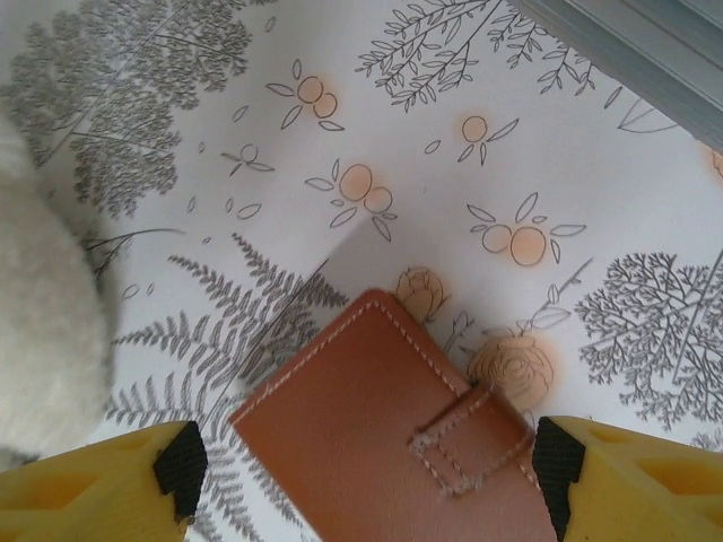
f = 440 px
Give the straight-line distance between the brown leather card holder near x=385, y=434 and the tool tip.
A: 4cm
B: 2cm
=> A: 4cm
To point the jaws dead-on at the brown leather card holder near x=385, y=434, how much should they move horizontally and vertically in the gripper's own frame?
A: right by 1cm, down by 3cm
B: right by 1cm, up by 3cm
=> A: right by 1cm, down by 3cm
